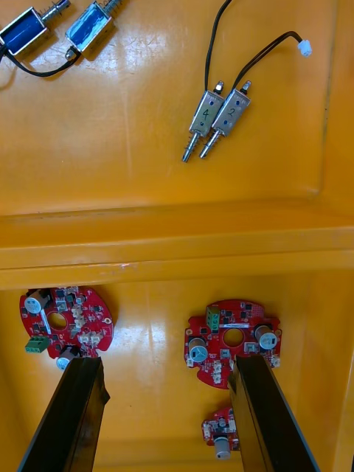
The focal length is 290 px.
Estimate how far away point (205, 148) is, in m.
0.218
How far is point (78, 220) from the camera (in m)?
0.225
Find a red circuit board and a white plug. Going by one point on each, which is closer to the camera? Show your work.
Red circuit board: at (219, 363), depth ≈ 27.2 cm
White plug: at (305, 48), depth ≈ 16.6 cm
Comparison: 16.6 < 27.2
Closer: white plug
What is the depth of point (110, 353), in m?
0.285
